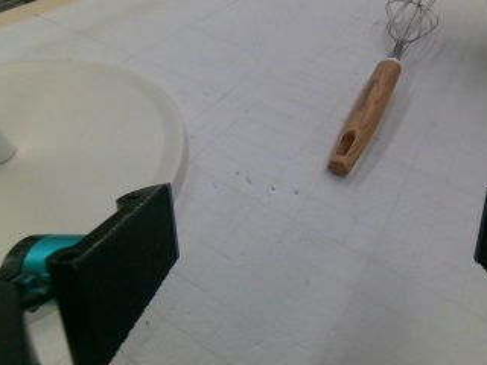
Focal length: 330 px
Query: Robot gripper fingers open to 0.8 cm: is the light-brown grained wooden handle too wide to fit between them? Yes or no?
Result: yes
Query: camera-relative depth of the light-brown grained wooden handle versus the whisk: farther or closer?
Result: closer
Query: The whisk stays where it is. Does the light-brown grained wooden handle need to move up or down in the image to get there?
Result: up
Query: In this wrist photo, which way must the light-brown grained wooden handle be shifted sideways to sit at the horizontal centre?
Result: left
